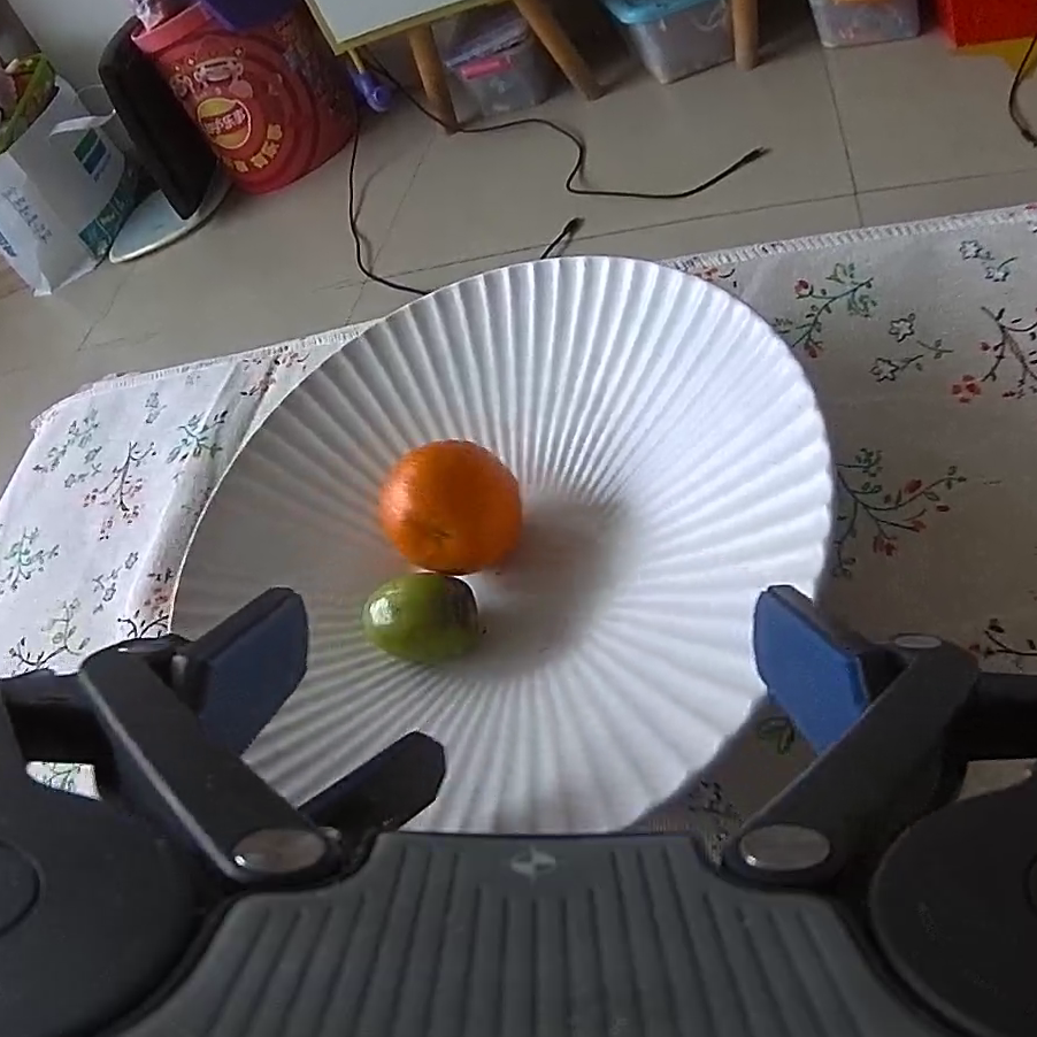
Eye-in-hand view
Prompt: With the gripper opened to 50 mm, will the green fruit at (419, 617) fit between the fingers?
A. No
B. Yes
Response: B.

Prompt: Report the point-to-point distance between the green fruit at (419, 617) and the white ribbed plate at (654, 421).
A. 92 mm
B. 49 mm
Response: A.

Prompt: distance camera the green fruit at (419, 617)
A. 616 mm
B. 241 mm
C. 151 mm
D. 385 mm
Response: B.

Prompt: Estimate the camera's range to the white ribbed plate at (654, 421).
A. 260 mm
B. 529 mm
Response: A.

